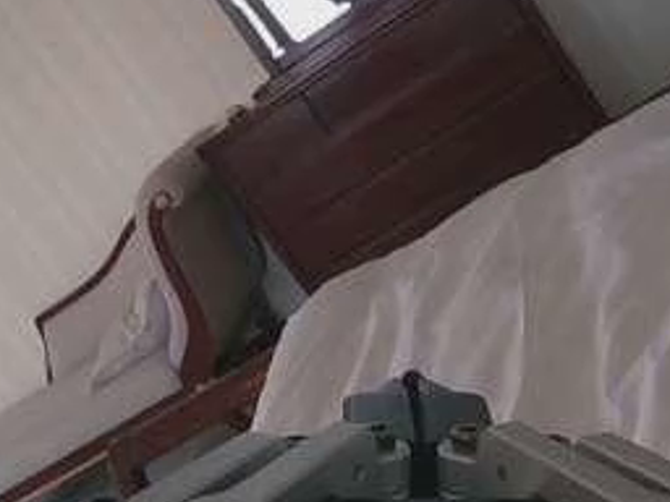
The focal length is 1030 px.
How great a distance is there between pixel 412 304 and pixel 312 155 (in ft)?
6.079

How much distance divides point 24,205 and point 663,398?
3.536 m

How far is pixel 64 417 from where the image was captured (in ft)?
11.734

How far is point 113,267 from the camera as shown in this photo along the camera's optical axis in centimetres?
400.3

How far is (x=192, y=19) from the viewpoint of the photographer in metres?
3.719

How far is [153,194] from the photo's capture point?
316.9 cm

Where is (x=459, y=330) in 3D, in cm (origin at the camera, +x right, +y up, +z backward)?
(15.8, -10.0, -131.3)

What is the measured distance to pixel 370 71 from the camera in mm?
3198

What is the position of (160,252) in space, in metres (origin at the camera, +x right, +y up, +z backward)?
(-0.540, -0.002, -3.225)

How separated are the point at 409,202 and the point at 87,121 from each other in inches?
53.88

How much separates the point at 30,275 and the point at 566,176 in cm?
304.8

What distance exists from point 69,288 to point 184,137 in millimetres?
824

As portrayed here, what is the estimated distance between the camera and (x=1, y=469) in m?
3.642

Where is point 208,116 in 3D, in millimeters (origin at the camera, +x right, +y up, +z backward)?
(-474, 508, -3847)

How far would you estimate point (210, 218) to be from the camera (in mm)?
3545

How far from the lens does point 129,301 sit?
3891mm

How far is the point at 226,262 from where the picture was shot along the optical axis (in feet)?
11.729

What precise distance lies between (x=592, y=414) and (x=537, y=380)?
12.0 cm
